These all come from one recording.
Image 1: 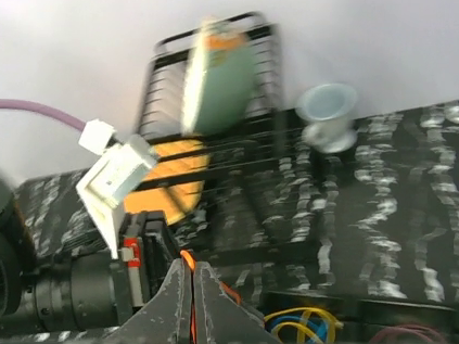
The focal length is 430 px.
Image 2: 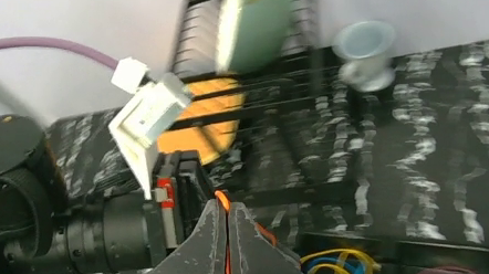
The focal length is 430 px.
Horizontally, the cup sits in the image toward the right.
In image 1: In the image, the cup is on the right.
